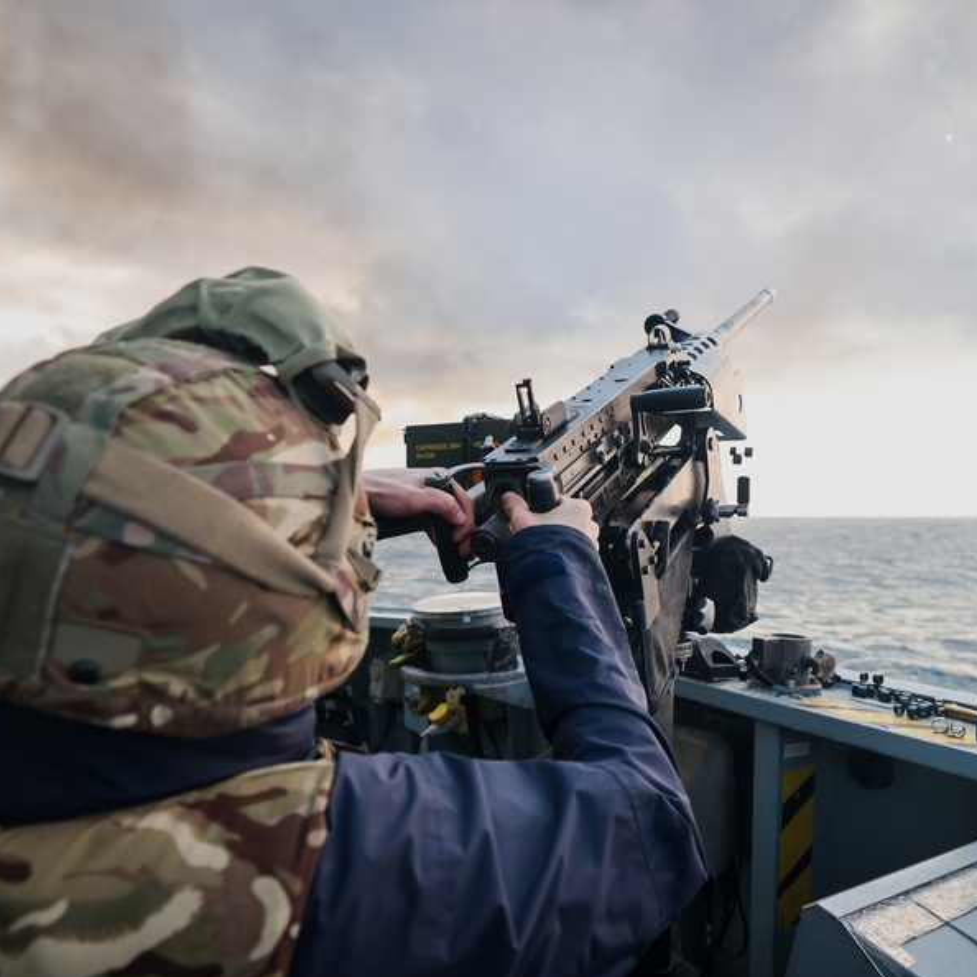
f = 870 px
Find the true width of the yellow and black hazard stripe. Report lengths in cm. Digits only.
5.6
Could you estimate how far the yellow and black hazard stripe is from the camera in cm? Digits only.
147.2
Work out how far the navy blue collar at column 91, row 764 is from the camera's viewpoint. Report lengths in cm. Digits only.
53.9
